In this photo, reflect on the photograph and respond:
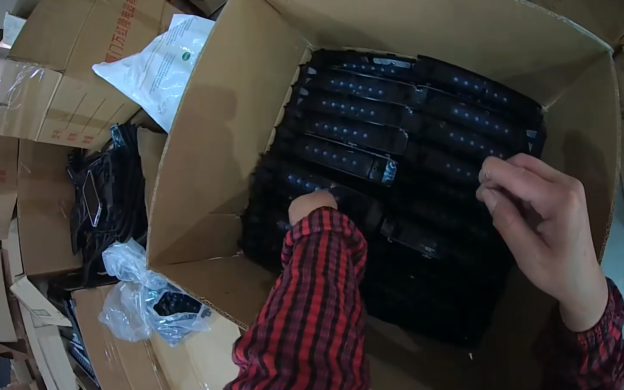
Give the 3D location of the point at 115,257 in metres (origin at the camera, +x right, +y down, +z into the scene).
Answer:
(-0.452, 0.136, 0.469)

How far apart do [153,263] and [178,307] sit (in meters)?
0.333

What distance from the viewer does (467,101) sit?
0.413m

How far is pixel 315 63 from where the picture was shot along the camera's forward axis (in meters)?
0.553

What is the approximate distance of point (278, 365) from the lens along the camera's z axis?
139 millimetres

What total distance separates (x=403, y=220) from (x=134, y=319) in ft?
2.587

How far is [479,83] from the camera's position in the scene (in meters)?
0.397

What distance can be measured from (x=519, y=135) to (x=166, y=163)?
60.8 centimetres

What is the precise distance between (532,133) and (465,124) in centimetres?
14.5

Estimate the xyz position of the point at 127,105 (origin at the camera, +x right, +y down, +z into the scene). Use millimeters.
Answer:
(-454, -229, 509)

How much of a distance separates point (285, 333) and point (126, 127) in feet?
2.030

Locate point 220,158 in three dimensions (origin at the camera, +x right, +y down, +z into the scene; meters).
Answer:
(-0.157, -0.064, 0.433)

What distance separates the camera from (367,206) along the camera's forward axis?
0.399 m

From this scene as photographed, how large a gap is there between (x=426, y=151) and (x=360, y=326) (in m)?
0.339

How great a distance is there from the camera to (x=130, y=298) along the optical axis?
625 mm

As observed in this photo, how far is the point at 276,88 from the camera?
0.507 meters

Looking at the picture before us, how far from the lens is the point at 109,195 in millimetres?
477

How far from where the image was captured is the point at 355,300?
0.229 meters
